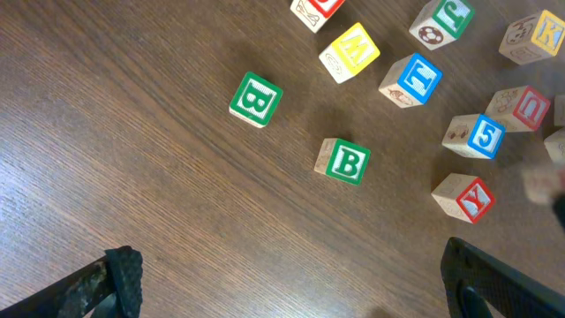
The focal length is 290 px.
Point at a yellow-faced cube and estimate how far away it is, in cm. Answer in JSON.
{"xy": [532, 41], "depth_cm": 24.2}
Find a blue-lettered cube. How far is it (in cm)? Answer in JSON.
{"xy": [412, 79], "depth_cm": 22.5}
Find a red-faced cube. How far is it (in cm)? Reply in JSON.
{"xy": [463, 197], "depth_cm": 24.1}
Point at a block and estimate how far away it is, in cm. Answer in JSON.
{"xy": [351, 52], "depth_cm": 21.6}
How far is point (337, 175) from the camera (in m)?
0.220
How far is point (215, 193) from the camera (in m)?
0.234
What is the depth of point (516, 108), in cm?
24.4
